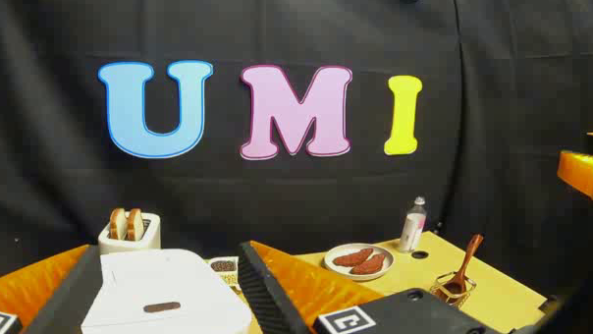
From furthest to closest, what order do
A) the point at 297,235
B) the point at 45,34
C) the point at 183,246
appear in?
the point at 297,235 > the point at 183,246 > the point at 45,34

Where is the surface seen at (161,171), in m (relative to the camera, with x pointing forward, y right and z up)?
(0.838, -0.380, -0.021)

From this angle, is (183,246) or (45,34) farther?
(183,246)

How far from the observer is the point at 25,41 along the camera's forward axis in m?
0.584

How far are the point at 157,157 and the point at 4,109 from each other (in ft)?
1.686

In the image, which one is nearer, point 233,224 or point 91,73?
point 91,73

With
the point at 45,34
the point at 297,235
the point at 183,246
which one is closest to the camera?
the point at 45,34

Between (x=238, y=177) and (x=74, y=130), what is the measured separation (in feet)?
1.678

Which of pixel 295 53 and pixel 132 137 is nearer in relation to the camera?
pixel 132 137

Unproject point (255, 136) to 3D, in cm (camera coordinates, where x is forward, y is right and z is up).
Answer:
(90.9, -11.9, 10.2)

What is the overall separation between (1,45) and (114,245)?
0.753m

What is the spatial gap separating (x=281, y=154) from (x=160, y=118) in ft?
1.234

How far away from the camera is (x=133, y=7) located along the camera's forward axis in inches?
27.50

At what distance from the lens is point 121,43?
0.711 meters

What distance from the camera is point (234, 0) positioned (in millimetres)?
806

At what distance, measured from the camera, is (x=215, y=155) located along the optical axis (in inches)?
34.86

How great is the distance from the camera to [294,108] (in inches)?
36.58

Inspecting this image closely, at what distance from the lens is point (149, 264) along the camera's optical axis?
538mm

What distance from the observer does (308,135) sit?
974 millimetres

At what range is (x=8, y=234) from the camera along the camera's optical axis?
27.11 inches

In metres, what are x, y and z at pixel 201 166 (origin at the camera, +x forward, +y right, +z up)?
(0.877, -0.271, 0.000)

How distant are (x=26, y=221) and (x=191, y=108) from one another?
0.685m

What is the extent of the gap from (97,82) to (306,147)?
2.164 ft
